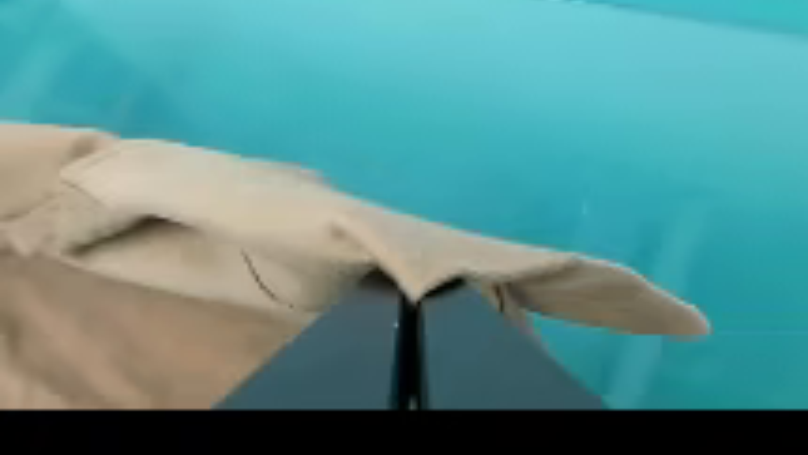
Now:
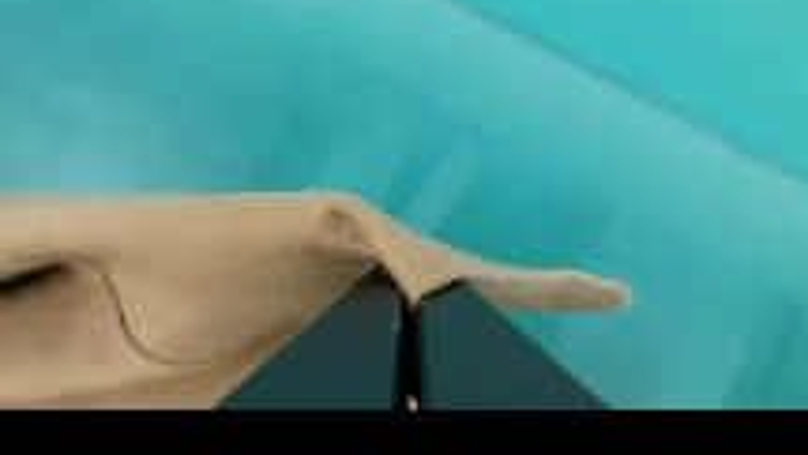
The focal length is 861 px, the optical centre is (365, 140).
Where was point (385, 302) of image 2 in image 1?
on the gripper
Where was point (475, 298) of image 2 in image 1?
on the gripper
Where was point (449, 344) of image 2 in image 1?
on the gripper
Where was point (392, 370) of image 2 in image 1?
on the gripper
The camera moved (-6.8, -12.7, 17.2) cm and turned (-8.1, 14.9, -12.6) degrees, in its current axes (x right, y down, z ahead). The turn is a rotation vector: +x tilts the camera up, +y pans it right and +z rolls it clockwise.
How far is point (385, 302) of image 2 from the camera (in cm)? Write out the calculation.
Same point in image 1: it moves with the camera, so can't triangulate
Estimated depth ≈ 13.9 cm
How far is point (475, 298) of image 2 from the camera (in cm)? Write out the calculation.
Same point in image 1: it moves with the camera, so can't triangulate
Estimated depth ≈ 14.3 cm
